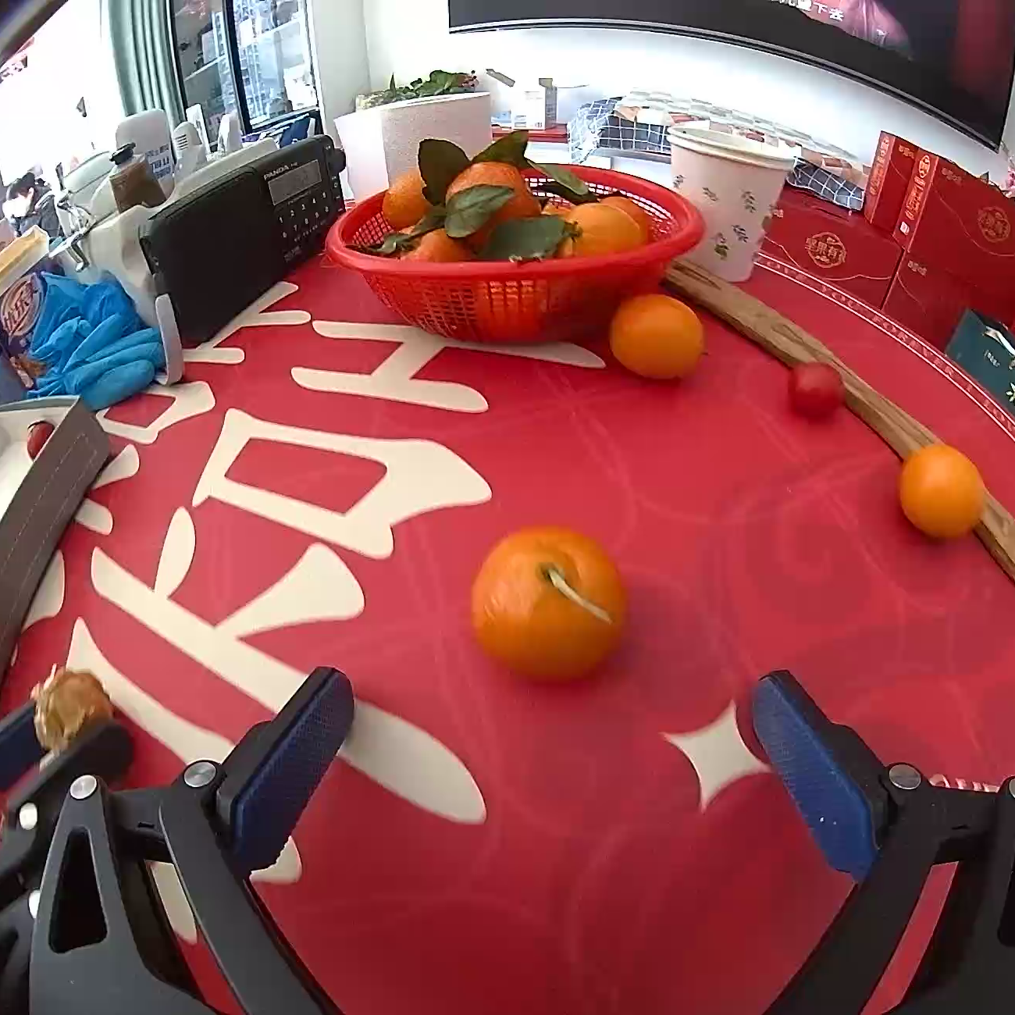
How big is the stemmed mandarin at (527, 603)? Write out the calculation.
Actual size: about 3.4 cm
Edges: (469, 603), (627, 603)
Size in pixels = 627 - 469 = 158 px
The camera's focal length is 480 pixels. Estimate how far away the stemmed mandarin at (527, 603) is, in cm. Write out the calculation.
Depth = focal length * actual size / size in pixels = 480 * 3.4 / 158 = 10.3 cm
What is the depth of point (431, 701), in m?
0.11
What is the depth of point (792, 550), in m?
0.14
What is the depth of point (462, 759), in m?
0.10
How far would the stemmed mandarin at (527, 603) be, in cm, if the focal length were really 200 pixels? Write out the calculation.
Depth = focal length * actual size / size in pixels = 200 * 3.4 / 158 = 4.3 cm
